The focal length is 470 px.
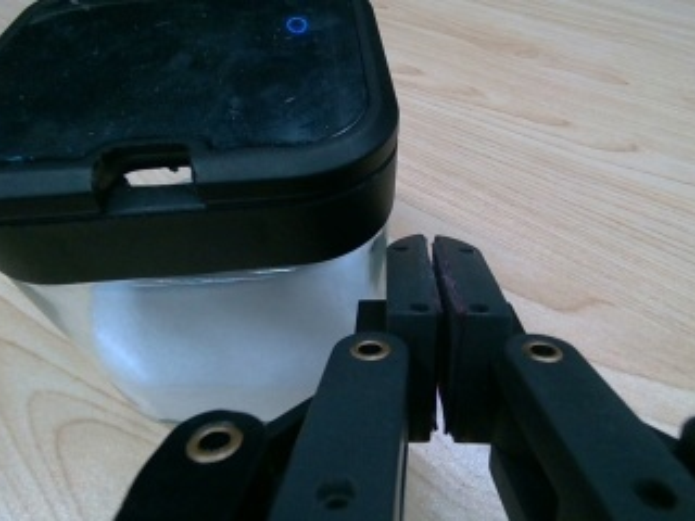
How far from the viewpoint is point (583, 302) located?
0.497ft

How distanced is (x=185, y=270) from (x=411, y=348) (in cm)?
3.9

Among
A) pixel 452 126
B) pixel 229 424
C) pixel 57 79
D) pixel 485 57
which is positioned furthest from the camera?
pixel 485 57

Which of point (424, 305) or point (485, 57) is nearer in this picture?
point (424, 305)

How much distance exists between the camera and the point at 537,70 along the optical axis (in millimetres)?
253

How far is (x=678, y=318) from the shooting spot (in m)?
0.145

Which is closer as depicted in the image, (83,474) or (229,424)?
(229,424)

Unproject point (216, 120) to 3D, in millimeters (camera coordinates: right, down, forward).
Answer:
(-20, -21, 74)

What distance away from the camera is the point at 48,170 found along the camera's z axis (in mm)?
68

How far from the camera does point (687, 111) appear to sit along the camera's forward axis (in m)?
0.221

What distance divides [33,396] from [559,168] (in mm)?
204

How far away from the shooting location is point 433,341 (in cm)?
7.7

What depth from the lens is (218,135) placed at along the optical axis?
2.80 inches

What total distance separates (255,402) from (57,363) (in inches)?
3.32

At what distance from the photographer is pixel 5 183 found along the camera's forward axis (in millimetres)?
67

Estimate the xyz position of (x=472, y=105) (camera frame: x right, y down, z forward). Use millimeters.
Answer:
(63, -78, 231)

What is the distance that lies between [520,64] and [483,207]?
0.125m

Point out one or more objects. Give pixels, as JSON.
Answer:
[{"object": "clear container", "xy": [200, 315]}]
